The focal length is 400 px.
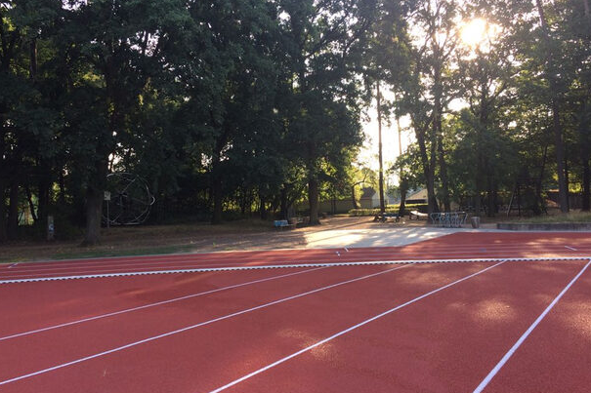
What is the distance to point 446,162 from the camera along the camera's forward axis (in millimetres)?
35978

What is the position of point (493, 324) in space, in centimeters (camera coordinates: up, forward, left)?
(-194, 614, -300)

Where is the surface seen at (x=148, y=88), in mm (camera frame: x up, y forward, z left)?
(5542, 20430, 7489)

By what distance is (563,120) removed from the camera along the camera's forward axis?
3315cm

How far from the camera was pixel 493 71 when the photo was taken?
29.9 metres

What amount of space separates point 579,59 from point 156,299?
29.3m

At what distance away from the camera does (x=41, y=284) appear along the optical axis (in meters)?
10.7

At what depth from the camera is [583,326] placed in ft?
19.6

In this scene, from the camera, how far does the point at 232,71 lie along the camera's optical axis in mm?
21983

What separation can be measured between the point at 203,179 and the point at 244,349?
3369 cm

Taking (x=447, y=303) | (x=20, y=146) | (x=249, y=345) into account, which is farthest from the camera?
(x=20, y=146)

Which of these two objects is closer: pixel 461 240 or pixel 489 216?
pixel 461 240

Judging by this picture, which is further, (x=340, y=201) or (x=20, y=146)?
(x=340, y=201)

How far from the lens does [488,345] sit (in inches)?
207

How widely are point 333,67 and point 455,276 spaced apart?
2244 centimetres

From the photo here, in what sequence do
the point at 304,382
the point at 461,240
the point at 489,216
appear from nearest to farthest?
the point at 304,382
the point at 461,240
the point at 489,216

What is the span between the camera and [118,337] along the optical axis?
5.99 metres

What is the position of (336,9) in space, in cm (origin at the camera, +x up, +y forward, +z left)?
(1370, 2933, -299)

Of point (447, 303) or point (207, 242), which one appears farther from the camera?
point (207, 242)

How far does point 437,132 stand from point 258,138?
13.0 m

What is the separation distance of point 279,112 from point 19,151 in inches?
644

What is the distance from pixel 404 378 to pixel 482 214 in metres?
40.7

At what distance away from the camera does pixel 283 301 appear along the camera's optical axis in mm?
7913
